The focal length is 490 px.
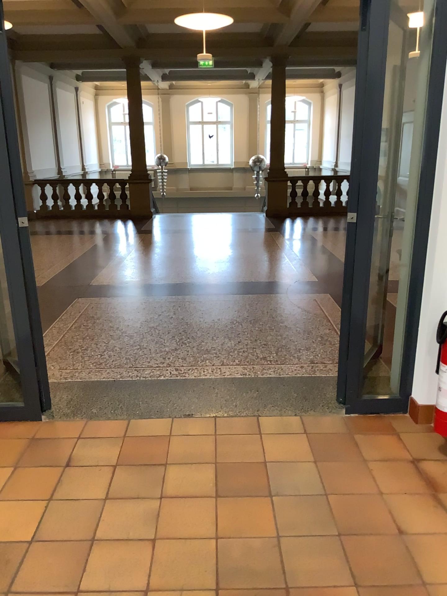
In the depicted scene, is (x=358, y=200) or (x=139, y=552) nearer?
(x=139, y=552)

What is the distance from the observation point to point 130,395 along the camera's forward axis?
320 cm

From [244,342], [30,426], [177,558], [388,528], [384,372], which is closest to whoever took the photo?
[177,558]

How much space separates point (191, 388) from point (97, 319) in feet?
5.58

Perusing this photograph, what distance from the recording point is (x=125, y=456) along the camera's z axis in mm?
2562

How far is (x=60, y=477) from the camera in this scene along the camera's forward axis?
2396mm

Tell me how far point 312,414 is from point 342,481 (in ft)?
2.08

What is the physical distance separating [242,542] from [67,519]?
76 cm

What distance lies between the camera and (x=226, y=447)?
2.65 metres

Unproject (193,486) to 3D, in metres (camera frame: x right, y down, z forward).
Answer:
(-0.14, 0.92, 2.34)

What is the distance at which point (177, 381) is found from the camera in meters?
3.40

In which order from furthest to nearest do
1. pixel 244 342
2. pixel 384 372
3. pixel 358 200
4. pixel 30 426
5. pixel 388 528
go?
pixel 244 342 → pixel 384 372 → pixel 30 426 → pixel 358 200 → pixel 388 528

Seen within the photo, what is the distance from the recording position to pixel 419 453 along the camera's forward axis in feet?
8.42

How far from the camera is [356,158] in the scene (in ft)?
8.60

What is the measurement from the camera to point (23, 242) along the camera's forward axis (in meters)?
2.65

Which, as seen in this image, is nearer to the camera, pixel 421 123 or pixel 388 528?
pixel 388 528

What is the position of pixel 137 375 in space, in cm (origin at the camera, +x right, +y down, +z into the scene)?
(-61, 59, 351)

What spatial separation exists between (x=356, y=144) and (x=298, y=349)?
1.84 metres

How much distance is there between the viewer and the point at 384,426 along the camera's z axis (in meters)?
2.83

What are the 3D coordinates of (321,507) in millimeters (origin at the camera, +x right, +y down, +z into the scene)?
(437, 957, 2188)

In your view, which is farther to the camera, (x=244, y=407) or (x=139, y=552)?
(x=244, y=407)

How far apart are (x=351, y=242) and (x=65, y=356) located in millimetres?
2363

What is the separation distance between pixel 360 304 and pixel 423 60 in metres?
1.31
